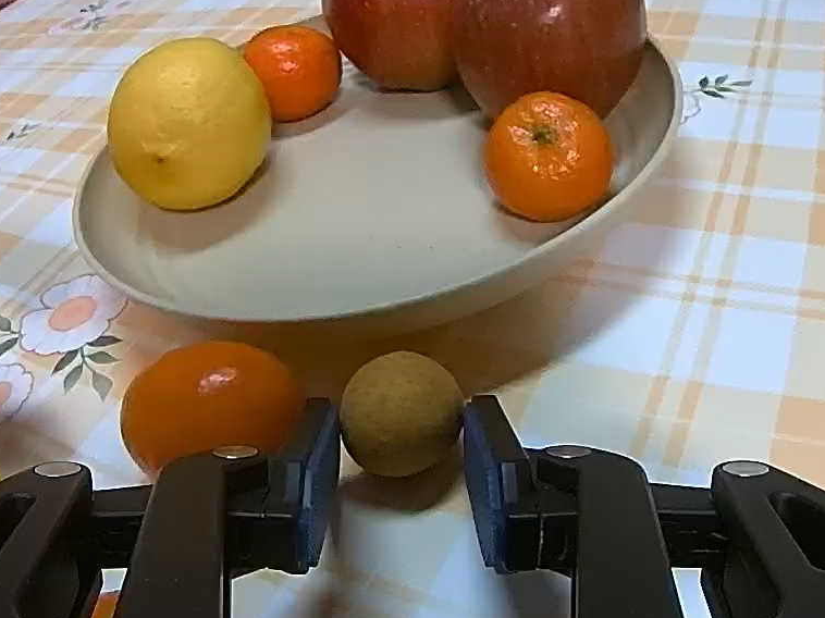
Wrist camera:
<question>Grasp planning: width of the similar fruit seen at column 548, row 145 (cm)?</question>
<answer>3.5 cm.</answer>
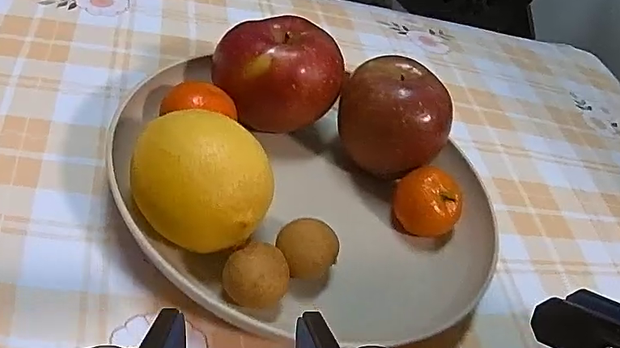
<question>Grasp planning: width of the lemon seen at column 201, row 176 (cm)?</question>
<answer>5.9 cm.</answer>
